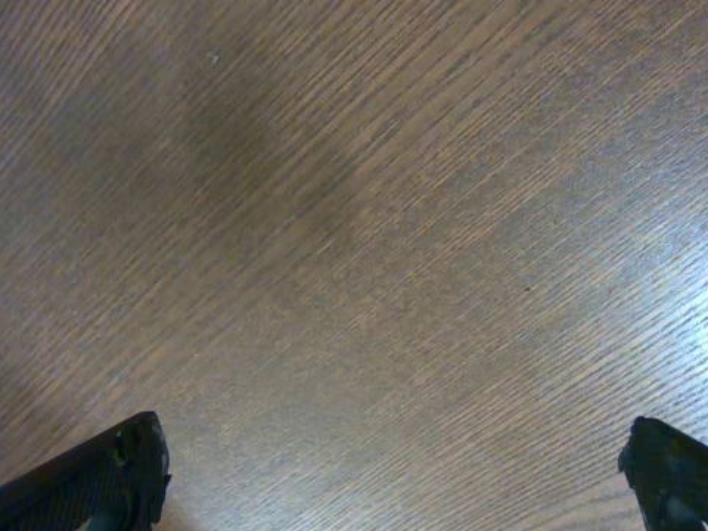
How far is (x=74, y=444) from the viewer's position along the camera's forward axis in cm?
23.1

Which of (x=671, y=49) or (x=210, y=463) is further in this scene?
(x=210, y=463)

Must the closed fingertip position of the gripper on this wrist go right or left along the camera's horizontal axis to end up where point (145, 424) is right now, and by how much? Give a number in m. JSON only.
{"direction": "left", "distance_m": 0.046}

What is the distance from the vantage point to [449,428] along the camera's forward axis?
196mm

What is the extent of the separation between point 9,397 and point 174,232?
0.118m

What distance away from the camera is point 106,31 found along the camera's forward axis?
17.9 cm

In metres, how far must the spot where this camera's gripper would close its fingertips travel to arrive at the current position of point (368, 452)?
0.119

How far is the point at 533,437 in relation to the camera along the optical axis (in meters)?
0.190

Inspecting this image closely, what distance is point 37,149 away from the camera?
0.642 ft

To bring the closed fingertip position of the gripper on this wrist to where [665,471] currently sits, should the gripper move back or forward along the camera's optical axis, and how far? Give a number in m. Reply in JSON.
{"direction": "back", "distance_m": 0.017}

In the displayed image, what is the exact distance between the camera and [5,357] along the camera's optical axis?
225mm

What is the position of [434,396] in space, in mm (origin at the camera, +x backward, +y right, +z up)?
(-193, 33, -53)

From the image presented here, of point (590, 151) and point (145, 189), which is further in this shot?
point (145, 189)

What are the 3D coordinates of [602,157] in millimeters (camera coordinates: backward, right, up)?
(-159, 87, 38)

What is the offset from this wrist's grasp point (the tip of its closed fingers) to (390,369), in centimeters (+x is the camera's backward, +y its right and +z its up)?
(-9.9, 0.7, -0.8)

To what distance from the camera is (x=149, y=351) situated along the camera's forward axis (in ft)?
0.692

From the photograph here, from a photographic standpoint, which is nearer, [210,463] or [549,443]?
[549,443]

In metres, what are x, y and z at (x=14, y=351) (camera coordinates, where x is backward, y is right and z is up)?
(-0.223, -0.149, -0.038)

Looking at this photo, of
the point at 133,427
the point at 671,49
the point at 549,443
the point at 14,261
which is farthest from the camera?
the point at 14,261

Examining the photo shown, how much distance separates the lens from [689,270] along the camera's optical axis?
0.163 meters

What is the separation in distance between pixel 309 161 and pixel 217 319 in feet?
0.248

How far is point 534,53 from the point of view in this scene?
155 millimetres

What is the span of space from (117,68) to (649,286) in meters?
0.212

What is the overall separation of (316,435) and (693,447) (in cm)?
15.9

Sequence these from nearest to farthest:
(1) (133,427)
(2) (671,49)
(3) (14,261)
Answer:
(1) (133,427)
(2) (671,49)
(3) (14,261)

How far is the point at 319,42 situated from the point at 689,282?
159mm

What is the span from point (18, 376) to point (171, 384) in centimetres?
7.3
